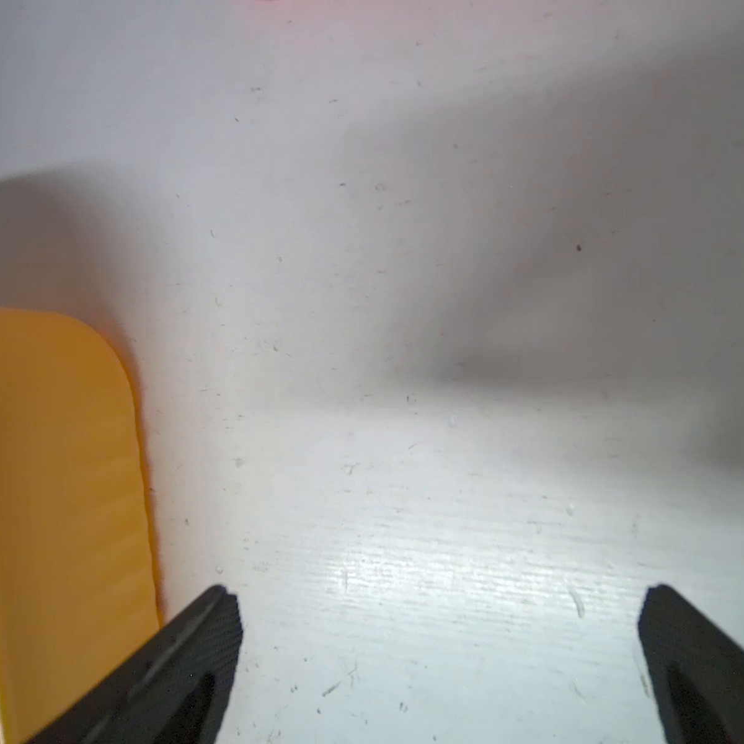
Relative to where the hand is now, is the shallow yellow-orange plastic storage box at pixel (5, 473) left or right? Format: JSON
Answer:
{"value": "left"}
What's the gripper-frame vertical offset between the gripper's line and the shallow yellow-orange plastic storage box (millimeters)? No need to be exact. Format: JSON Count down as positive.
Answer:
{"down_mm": -5}
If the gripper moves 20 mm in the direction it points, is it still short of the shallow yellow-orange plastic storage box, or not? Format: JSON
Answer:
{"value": true}
